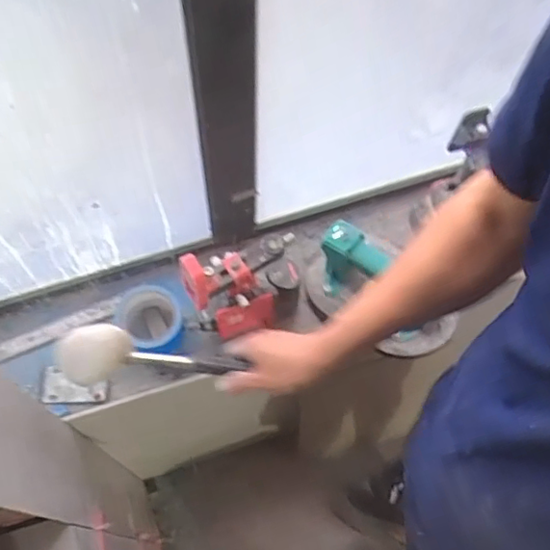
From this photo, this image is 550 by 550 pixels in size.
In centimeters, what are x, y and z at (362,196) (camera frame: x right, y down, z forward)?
(13.8, -12.0, 96.3)

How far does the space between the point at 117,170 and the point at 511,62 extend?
1.753ft

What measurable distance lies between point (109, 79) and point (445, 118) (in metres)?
0.48

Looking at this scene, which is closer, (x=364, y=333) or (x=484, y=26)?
(x=364, y=333)

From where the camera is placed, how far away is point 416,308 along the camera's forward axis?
0.56 m

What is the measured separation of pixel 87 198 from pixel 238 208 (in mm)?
221

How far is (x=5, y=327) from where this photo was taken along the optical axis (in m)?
0.85

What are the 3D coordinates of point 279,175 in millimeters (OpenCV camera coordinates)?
(4, -128, 805)

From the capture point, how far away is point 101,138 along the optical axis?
658 millimetres

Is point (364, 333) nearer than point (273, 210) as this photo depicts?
Yes

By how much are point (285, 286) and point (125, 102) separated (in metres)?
0.31

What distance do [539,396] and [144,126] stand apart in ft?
1.70

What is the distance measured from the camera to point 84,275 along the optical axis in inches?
33.94

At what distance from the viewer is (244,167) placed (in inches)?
30.95

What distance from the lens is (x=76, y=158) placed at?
667mm

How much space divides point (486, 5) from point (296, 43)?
0.24 metres

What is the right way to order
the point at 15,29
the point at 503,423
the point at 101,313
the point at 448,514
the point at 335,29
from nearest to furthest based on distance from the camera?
the point at 503,423 → the point at 448,514 → the point at 15,29 → the point at 335,29 → the point at 101,313

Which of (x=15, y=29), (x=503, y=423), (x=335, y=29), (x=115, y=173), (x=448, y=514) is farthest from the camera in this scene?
(x=115, y=173)

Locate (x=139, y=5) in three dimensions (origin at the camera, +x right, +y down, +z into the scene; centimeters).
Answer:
(-12.5, -23.6, 55.2)

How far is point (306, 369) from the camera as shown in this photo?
0.60m

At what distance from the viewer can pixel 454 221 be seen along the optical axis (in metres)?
0.53

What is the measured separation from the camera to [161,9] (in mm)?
569
